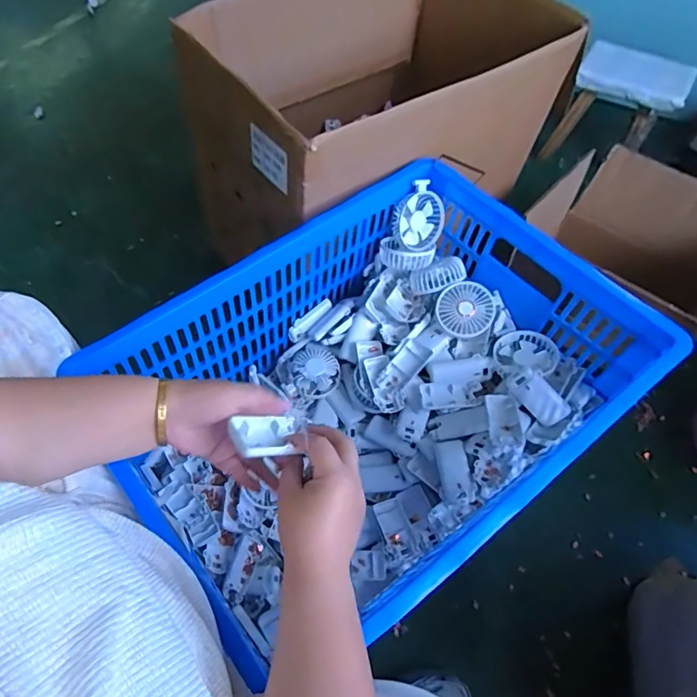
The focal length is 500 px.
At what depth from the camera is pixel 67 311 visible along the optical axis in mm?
1085

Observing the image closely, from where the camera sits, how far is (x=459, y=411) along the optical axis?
2.550ft

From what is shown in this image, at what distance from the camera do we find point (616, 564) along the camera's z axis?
859 mm

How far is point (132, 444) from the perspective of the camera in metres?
0.426

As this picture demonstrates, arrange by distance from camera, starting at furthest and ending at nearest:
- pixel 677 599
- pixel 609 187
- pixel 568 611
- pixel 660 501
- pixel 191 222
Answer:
pixel 191 222 → pixel 609 187 → pixel 660 501 → pixel 568 611 → pixel 677 599

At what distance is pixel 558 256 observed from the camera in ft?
2.449

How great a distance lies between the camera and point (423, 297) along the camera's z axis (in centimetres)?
86.2

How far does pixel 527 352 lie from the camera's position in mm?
787

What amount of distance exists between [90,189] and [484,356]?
1.088 meters

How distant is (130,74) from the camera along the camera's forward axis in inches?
59.01

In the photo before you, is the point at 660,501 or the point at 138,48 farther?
the point at 138,48

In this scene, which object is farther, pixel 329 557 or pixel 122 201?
pixel 122 201

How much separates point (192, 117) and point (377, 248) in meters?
0.402

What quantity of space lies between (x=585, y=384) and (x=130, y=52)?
1640mm

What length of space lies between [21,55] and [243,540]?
5.726 feet

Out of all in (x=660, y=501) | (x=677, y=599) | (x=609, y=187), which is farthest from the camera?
(x=609, y=187)

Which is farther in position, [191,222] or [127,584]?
[191,222]

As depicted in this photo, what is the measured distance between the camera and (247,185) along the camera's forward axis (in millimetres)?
905

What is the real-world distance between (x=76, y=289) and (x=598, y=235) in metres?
1.143

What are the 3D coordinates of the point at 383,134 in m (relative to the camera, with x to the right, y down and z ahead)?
(0.042, -0.297, 0.762)

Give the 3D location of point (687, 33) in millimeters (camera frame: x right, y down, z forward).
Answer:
(737, -685, 1322)

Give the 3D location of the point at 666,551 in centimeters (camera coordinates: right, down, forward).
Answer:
(52.5, 34.6, 88.1)

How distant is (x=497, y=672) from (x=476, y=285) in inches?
24.44
